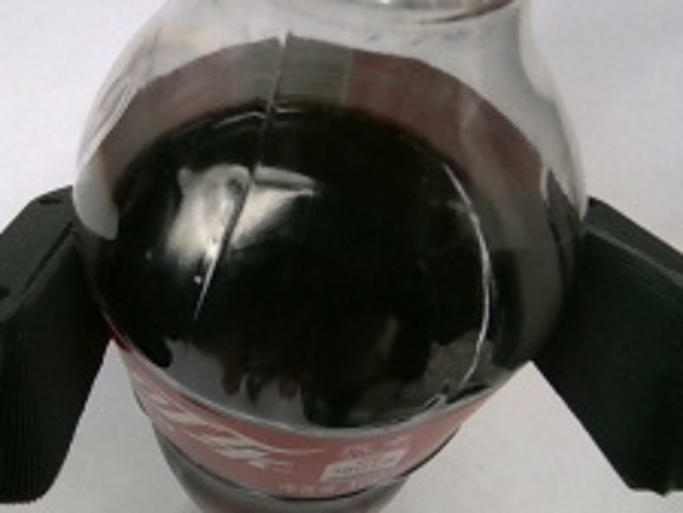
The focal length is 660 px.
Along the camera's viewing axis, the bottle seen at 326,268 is 3 inches out.
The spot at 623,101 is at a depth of 12 inches.
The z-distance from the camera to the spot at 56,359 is 3 inches.
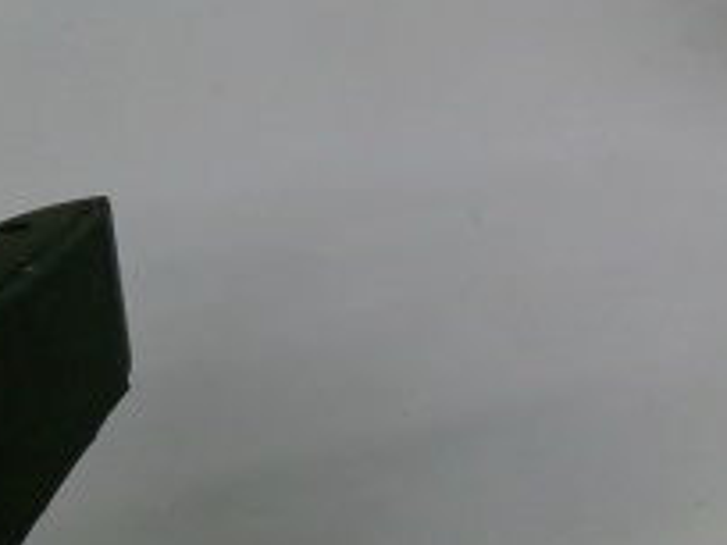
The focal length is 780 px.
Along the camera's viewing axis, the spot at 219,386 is 6 inches out.
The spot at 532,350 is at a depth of 7 inches.
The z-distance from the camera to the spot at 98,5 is 7 inches.
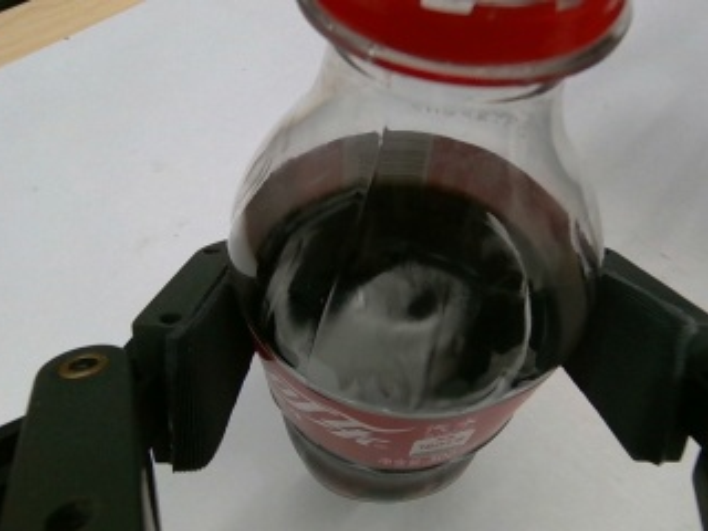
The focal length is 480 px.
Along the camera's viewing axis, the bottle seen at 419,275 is 3 inches out.
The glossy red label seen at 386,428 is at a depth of 3 inches.
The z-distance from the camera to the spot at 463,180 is 3 inches.
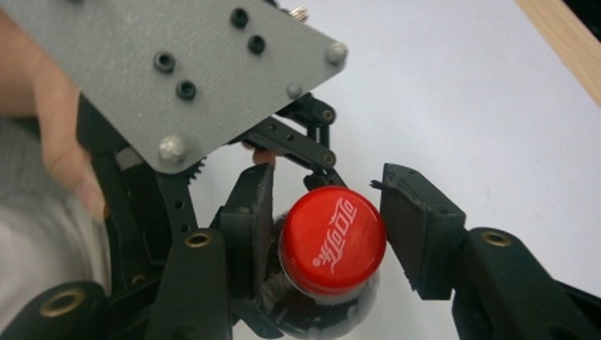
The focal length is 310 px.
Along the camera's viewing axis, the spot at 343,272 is 4 inches out.
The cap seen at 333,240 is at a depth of 4 inches.
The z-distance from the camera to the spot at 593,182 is 13 inches.
